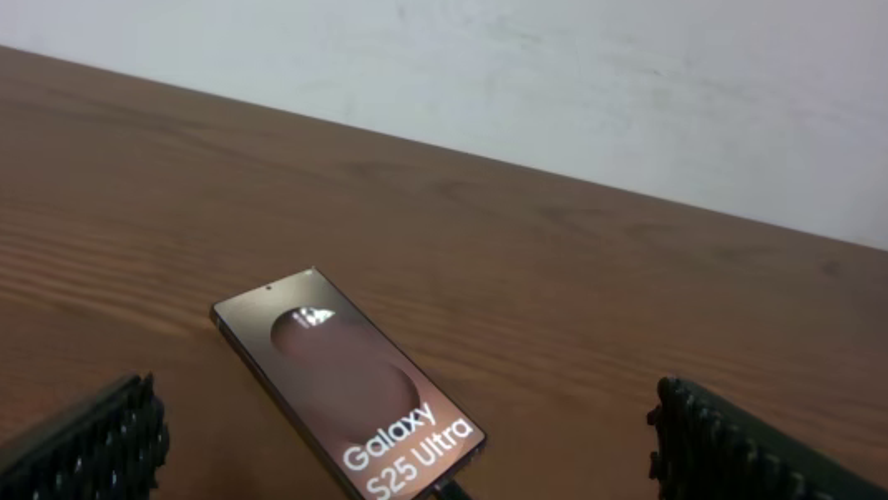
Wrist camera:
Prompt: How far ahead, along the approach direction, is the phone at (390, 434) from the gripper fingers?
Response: approx. 12.7 cm

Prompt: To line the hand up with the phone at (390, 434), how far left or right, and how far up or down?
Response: 1.5 cm left, 14.9 cm down

